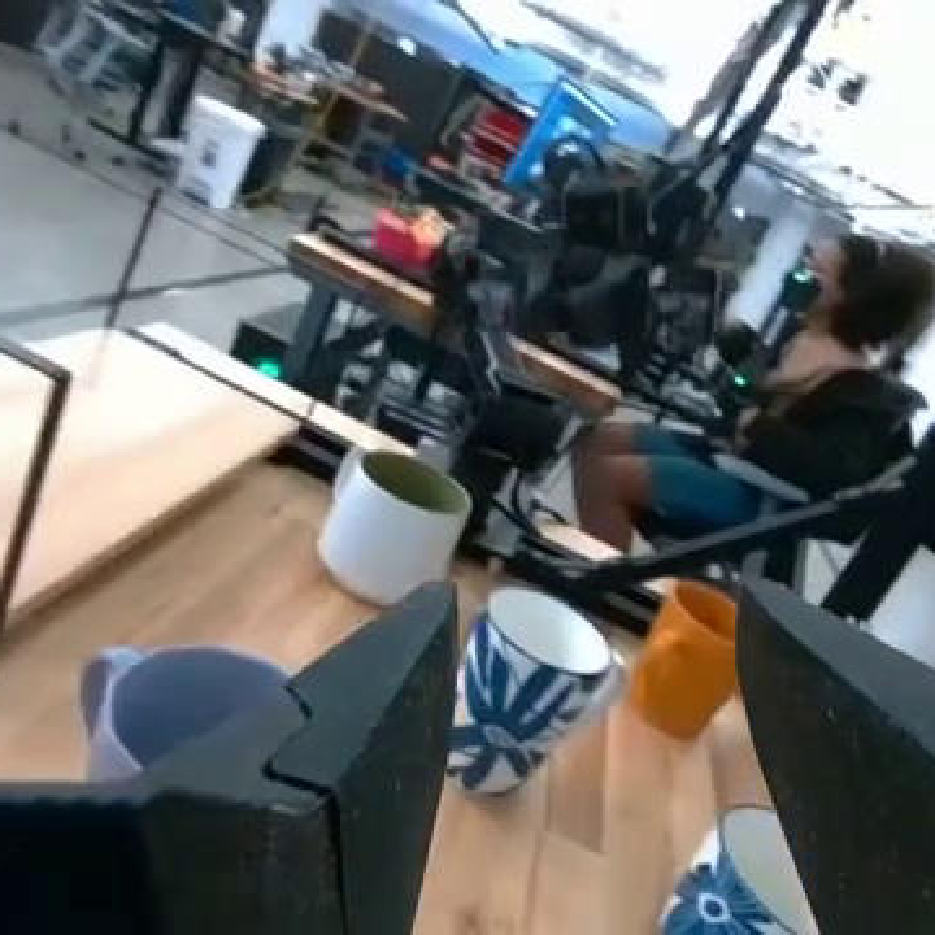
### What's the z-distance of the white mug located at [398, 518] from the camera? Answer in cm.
62.3

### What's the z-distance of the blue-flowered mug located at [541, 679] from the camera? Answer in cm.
45.2

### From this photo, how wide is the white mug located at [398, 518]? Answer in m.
0.101

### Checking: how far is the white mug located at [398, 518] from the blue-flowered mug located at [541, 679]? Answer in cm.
21.4

